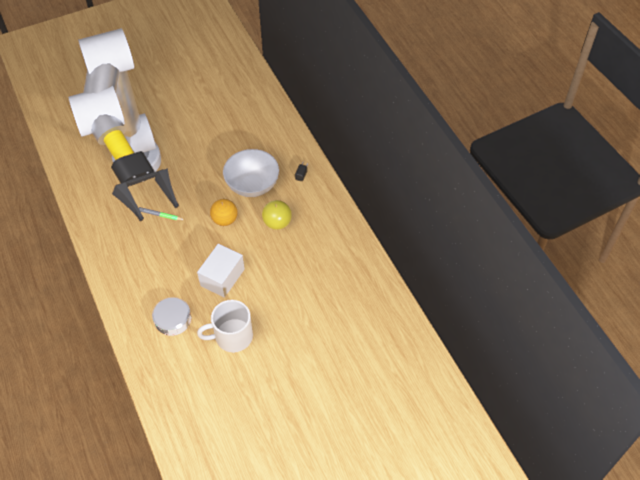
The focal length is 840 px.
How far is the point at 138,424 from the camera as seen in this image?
8.970 ft

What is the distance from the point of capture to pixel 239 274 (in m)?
2.00

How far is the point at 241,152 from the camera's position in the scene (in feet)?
7.03

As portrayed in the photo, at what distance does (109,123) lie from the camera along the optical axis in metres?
1.87

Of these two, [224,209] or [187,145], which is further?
[187,145]

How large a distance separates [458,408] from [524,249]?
37.6 centimetres

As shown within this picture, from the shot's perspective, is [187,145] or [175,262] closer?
[175,262]

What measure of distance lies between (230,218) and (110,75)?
43.3 cm

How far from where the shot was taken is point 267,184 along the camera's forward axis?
2145mm

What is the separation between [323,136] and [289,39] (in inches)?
12.66

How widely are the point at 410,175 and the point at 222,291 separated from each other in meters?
0.57

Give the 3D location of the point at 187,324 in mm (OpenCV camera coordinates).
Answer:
(-300, 191, 1911)

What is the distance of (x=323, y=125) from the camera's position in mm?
2660

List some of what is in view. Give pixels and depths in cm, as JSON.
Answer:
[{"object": "box", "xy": [221, 270], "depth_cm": 193.5}, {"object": "can", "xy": [171, 316], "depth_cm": 190.1}]

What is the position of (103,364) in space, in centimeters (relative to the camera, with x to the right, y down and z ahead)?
(-73.2, 42.1, 285.4)

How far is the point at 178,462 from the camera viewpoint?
1.75 metres

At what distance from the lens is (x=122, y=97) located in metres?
1.98

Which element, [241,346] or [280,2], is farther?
[280,2]
